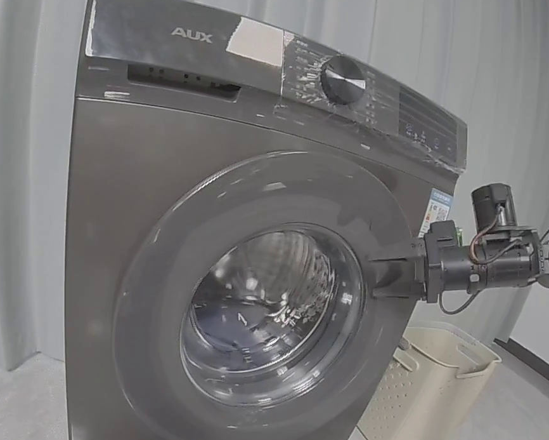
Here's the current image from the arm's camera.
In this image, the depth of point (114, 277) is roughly 0.342 m.
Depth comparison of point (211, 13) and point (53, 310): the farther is point (53, 310).
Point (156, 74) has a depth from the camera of 0.324 m.
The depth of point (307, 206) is 0.443 m.
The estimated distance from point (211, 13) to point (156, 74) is 0.093 m.
